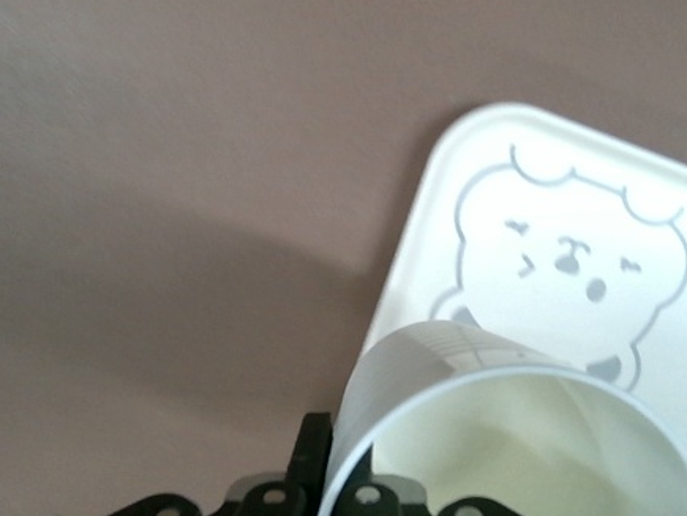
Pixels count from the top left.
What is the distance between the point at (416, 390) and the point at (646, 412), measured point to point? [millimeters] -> 60
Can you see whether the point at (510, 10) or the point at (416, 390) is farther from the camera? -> point at (510, 10)
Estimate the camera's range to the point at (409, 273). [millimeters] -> 242
